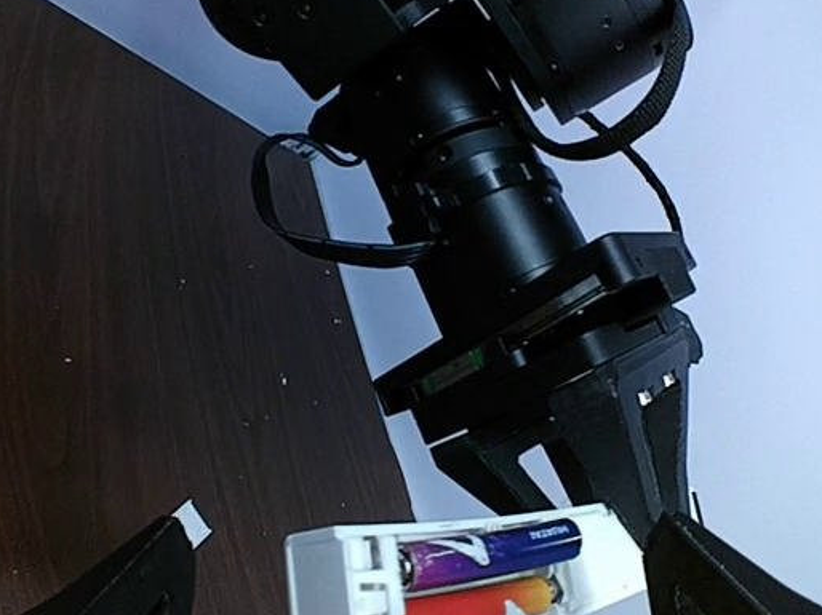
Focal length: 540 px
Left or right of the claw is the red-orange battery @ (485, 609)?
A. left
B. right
B.
